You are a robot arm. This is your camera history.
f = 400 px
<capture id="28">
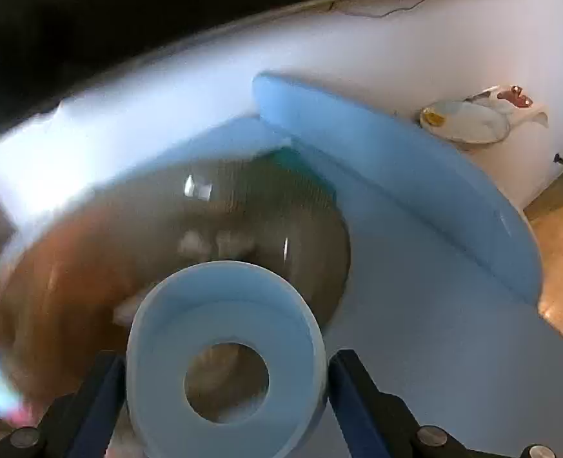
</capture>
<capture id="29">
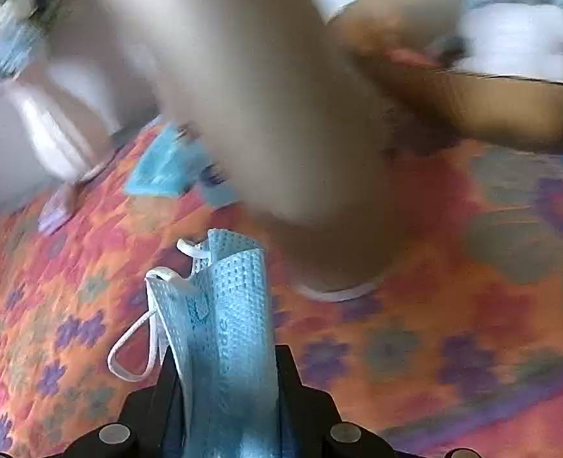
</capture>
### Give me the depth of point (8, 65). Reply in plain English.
About 13.3in.

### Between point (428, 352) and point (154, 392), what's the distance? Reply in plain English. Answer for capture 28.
Roughly 8.0in in a straight line.

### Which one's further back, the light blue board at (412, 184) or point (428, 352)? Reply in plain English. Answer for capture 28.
The farther one is the light blue board at (412, 184).

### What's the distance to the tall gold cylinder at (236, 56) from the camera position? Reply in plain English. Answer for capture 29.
4.6in, roughly.

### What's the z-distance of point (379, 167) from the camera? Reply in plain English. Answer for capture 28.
Depth: 15.0in.

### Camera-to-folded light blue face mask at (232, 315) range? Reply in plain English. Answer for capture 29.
4.3in.

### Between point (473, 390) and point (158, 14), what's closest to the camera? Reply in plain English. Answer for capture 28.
Point (473, 390).

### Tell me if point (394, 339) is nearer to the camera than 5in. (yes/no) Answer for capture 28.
no

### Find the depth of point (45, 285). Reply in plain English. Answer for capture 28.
The camera is 10.7in from point (45, 285).

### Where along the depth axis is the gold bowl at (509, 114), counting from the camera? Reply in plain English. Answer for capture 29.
Depth: 6.6in.

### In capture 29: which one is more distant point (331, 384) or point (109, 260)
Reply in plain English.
Point (109, 260) is the farther one.

